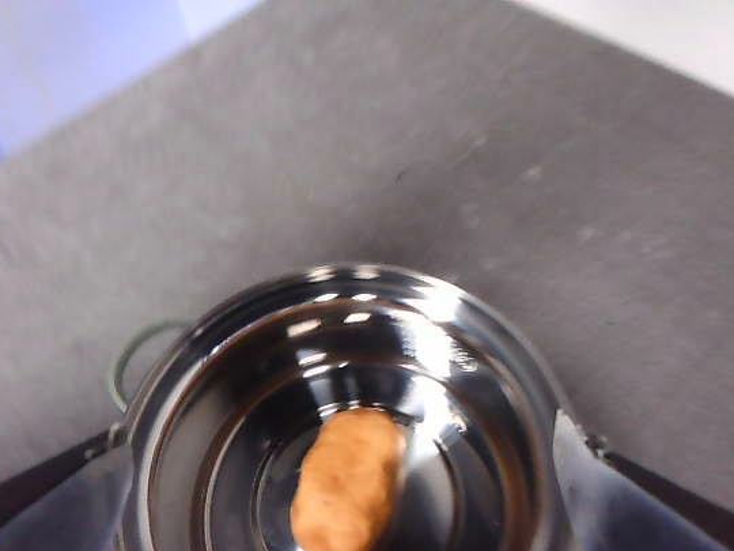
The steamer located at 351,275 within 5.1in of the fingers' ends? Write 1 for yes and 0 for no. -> 0
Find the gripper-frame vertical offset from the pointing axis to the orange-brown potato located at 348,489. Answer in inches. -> down 5.2
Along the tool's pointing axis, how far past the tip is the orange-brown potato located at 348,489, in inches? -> 6.4
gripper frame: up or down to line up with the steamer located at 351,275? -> down
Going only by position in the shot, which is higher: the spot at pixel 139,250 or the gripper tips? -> the spot at pixel 139,250
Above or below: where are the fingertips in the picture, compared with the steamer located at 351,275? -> below
